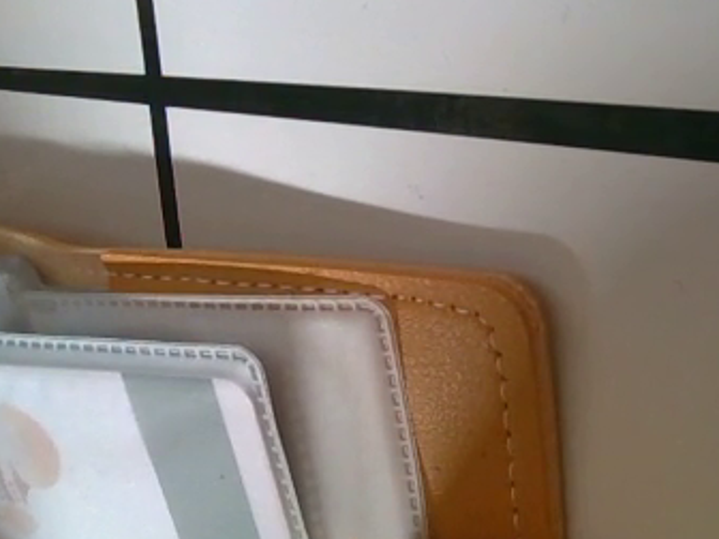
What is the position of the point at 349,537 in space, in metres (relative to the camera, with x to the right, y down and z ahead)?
(-0.001, 0.031, 0.097)

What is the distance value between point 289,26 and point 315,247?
0.02 m

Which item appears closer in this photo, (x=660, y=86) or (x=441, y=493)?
(x=660, y=86)

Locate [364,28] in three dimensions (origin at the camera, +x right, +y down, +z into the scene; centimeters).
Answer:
(0.1, -2.2, 7.8)

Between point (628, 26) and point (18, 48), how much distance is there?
0.10m

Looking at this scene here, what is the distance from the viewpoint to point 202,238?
106 millimetres

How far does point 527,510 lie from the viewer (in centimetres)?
8.1

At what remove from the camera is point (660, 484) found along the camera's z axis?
0.225ft

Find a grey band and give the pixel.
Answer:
(202, 484)

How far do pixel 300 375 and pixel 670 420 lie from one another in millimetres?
41

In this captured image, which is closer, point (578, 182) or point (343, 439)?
point (578, 182)

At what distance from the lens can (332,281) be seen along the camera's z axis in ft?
0.29

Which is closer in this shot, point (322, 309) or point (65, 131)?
point (322, 309)

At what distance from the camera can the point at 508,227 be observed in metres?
0.07

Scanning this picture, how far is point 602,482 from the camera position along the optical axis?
0.239 ft

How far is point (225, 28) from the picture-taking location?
3.62 inches

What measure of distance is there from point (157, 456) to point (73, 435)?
0.038ft

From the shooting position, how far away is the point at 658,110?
6.0 centimetres
